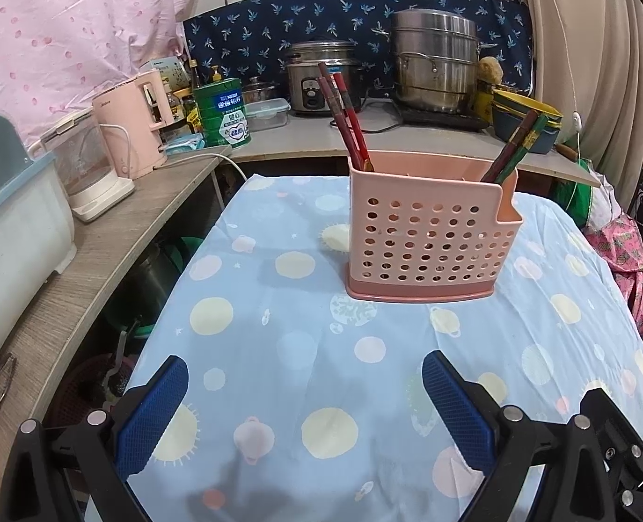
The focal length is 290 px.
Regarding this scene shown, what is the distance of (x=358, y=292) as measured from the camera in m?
0.31

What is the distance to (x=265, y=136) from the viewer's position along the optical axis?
29.09 inches

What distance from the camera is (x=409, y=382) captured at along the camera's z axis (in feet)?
0.77

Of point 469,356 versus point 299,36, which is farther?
point 299,36

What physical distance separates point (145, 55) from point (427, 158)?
3.658ft

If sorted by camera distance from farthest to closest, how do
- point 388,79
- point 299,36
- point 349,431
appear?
point 388,79 > point 299,36 > point 349,431

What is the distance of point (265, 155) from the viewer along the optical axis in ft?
2.08

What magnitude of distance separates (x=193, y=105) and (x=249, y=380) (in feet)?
3.17

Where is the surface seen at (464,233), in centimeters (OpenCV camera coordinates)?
(13.7, -2.7, 25.1)

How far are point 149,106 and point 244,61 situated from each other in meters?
0.66

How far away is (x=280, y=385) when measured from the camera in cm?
24.1

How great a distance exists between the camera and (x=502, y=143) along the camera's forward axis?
67.1cm

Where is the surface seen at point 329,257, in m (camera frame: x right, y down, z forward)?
(0.010, -0.004, 0.362)

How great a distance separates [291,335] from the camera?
11.04 inches

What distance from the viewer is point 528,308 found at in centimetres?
27.9

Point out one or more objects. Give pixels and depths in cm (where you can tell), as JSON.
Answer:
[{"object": "stacked steel steamer pot", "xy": [435, 61], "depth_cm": 59.7}, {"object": "light blue tablecloth", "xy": [283, 341], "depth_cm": 27.6}, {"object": "wooden counter", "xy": [82, 266], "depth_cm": 32.5}, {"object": "pink perforated plastic utensil caddy", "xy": [431, 236], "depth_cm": 25.4}, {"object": "pink electric kettle", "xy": [138, 121], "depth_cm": 50.7}, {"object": "navy patterned cloth", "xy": [302, 18]}]

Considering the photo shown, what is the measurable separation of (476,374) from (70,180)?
88.2 centimetres

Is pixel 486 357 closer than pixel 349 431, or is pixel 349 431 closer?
pixel 349 431
